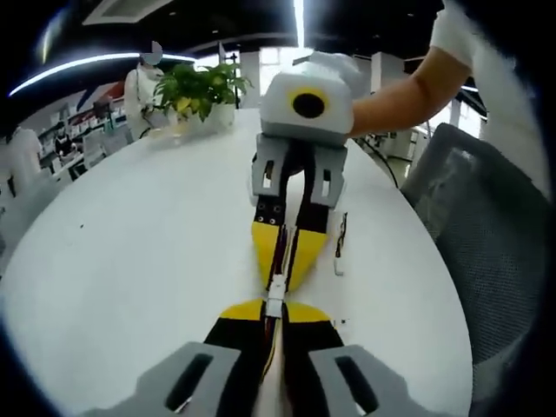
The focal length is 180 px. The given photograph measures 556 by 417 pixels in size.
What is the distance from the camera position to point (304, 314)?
85 mm

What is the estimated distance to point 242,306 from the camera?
9.7 centimetres

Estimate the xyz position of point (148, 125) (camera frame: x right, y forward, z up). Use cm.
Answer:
(-100.3, 105.5, 72.2)

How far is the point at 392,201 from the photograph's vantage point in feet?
0.851

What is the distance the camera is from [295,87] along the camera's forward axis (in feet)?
0.339

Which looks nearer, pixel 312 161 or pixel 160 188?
pixel 312 161

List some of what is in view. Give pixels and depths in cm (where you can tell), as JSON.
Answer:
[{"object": "loose spare cable", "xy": [339, 250]}, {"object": "potted plant", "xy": [195, 88], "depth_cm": 46.8}, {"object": "white JST connector", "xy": [274, 294], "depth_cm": 12.5}, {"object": "white table", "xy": [129, 226], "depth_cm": 21.0}]

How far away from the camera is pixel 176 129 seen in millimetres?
559

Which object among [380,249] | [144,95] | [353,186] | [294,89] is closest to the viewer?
[294,89]

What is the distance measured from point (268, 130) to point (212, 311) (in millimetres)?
160

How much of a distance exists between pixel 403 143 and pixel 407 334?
3.677 m

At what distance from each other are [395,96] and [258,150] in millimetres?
259

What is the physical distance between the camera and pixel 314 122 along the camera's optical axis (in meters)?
0.127

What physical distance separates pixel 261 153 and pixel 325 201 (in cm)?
6.9

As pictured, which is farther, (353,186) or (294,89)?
(353,186)

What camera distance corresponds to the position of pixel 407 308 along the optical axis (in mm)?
119

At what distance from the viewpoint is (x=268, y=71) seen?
4.048 meters

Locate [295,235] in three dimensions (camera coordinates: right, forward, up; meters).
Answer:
(0.016, 0.139, -0.014)
